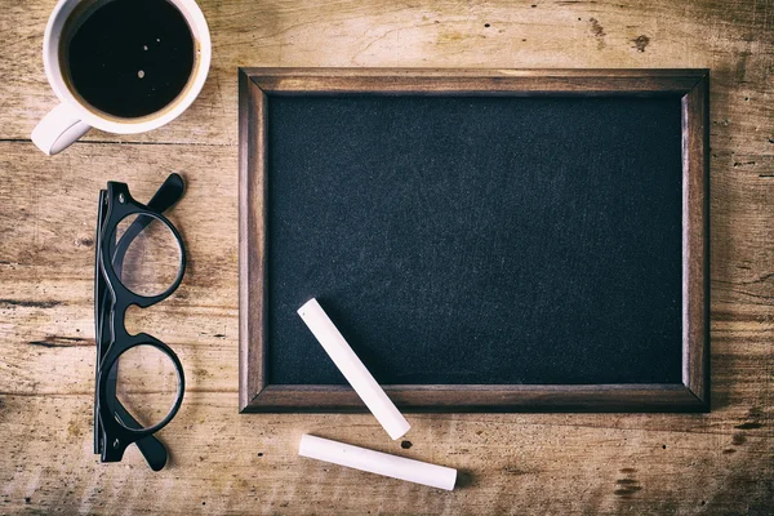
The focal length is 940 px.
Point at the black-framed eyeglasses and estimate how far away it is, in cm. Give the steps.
Position in the image: (120, 352)
Edge pixels: (118, 461), (128, 187)
Size in pixels = √((128 − 118)² + (461 − 187)²) = 274 px
Physical size ≈ 14.1 cm
Distance = focal length × physical size / size in pixels = 940 × 14.1 / 274 = 48.4 cm
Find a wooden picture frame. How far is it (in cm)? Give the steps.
Position in the image: (475, 394)
Edge pixels: (239, 227), (707, 254)
Size in pixels = √((707 − 239)² + (254 − 227)²) = 469 px
Physical size ≈ 24.0 cm
Distance = focal length × physical size / size in pixels = 940 × 24.0 / 469 = 48.1 cm
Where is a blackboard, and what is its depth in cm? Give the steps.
Position in the image: (475, 240)
Edge pixels: (262, 228), (684, 256)
Size in pixels = √((684 − 262)² + (256 − 228)²) = 423 px
Physical size ≈ 21.8 cm
Distance = focal length × physical size / size in pixels = 940 × 21.8 / 423 = 48.4 cm
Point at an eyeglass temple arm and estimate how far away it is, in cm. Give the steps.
Position in the image: (154, 205)
Edge pixels: (114, 268), (181, 177)
Size in pixels = √((181 − 114)² + (268 − 177)²) = 113 px
Physical size ≈ 5.8 cm
Distance = focal length × physical size / size in pixels = 940 × 5.8 / 113 = 48.2 cm
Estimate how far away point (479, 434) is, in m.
0.492
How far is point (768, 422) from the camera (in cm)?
49.3
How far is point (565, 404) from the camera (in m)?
0.484
